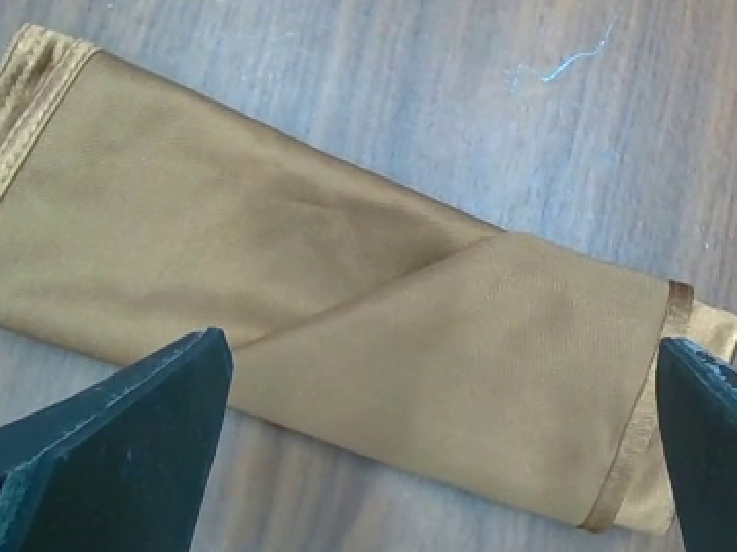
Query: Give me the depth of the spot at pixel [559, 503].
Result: Its depth is about 250 mm.
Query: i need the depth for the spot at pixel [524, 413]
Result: I'd estimate 249 mm.
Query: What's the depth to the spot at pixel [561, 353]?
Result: 249 mm or so.
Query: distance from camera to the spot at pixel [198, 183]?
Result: Somewhere near 257 mm.
